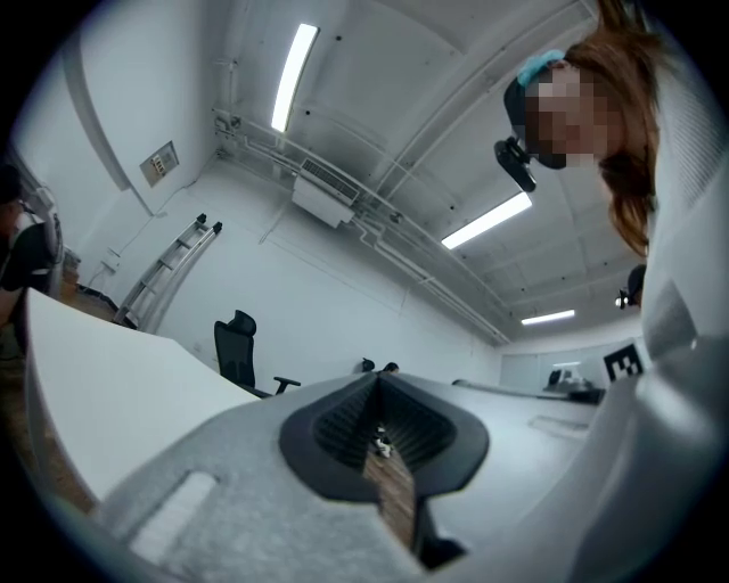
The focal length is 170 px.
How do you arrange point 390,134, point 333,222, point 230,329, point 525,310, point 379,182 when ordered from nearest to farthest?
point 230,329 < point 390,134 < point 379,182 < point 333,222 < point 525,310

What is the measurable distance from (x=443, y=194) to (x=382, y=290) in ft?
5.831

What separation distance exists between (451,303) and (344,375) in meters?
2.300

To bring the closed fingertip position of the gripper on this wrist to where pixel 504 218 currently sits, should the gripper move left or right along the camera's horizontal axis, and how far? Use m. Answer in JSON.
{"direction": "right", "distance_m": 1.447}

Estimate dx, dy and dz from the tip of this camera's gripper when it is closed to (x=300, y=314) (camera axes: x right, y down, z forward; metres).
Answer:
(-0.951, 0.300, 2.017)

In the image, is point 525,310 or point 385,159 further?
point 525,310

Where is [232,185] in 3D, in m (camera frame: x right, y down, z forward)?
(-2.175, -1.608, 2.002)

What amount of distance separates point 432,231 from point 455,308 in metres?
1.553

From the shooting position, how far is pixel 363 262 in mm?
2821

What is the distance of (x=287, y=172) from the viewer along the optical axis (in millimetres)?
2327

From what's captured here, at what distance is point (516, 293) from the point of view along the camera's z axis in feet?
11.211

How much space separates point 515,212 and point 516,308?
3576 millimetres

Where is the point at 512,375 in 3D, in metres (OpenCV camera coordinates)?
(3.566, 2.241, 3.392)

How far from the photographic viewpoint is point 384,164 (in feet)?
6.375

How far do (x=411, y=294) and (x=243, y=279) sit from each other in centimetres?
268.4

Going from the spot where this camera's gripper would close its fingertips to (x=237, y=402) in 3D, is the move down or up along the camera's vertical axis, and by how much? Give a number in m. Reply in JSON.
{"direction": "down", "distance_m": 0.294}

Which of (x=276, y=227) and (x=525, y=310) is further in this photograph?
(x=525, y=310)

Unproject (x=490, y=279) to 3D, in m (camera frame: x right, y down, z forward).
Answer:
(2.652, -0.187, 3.426)

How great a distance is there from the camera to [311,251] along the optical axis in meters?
2.433

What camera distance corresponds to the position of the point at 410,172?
1.778 metres

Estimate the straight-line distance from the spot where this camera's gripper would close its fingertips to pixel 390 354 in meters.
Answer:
2.671

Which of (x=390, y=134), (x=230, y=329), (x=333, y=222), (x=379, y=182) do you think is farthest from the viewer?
(x=333, y=222)

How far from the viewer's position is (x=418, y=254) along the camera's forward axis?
3061 mm

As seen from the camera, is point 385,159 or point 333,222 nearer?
point 385,159

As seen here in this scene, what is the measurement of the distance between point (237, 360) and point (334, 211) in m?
2.089

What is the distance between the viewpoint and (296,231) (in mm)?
2395

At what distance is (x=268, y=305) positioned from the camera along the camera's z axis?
1964mm
